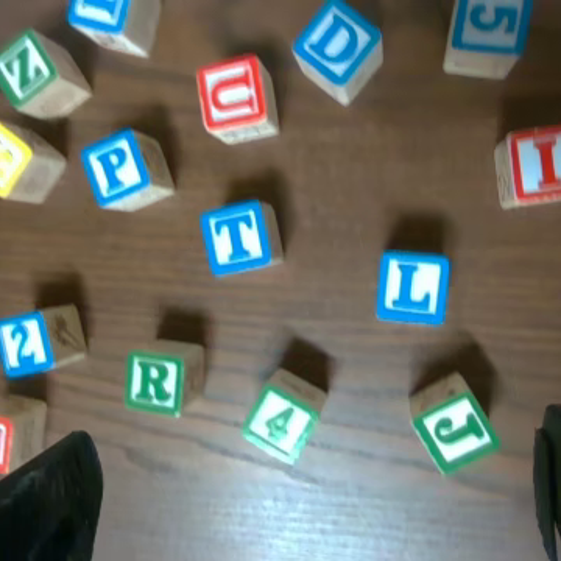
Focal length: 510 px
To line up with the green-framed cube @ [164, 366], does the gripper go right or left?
left
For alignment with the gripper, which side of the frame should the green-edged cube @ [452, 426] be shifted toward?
left
